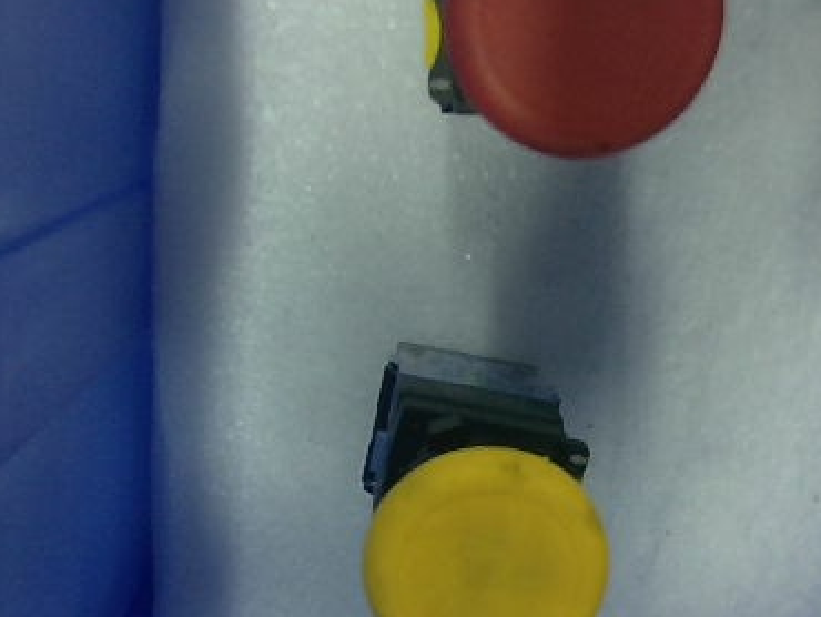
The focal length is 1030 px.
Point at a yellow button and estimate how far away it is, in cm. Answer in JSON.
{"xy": [489, 551], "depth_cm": 15.5}
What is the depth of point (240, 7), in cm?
21.0
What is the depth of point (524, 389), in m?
0.214
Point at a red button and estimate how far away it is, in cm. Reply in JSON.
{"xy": [582, 14], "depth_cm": 13.7}
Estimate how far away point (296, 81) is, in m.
0.213
